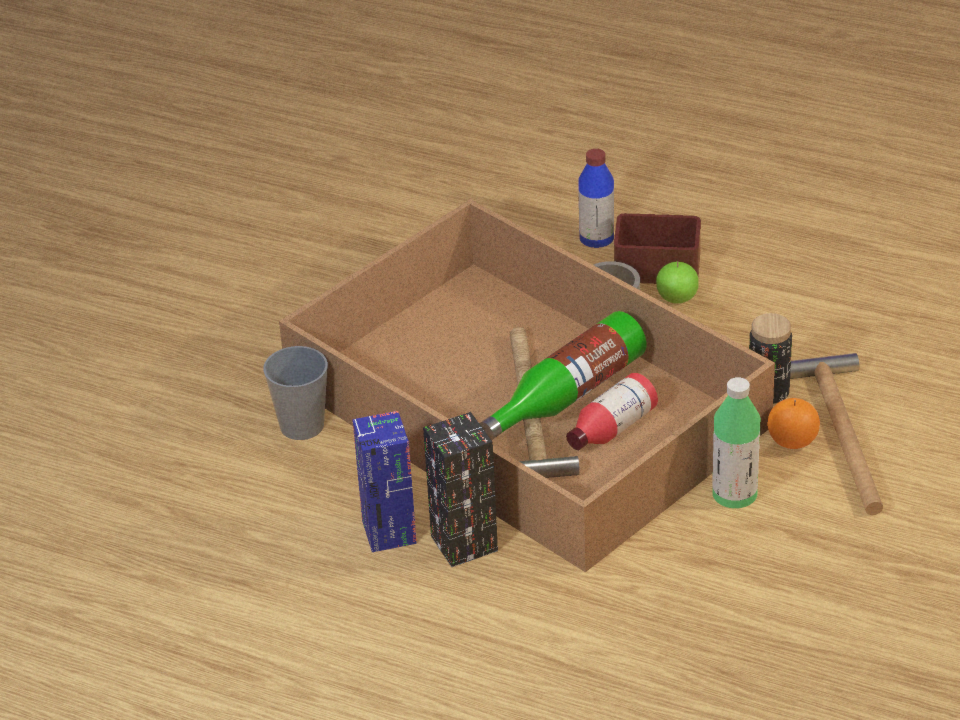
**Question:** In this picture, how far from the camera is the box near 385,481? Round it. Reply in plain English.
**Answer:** The depth of the box near 385,481 is 3.4 meters.

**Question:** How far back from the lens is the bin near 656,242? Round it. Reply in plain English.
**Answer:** Judging by eye, the bin near 656,242 is 4.0 meters from the camera.

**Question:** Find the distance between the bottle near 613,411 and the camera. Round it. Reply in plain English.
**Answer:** The bottle near 613,411 has a depth from the camera of 3.6 meters.

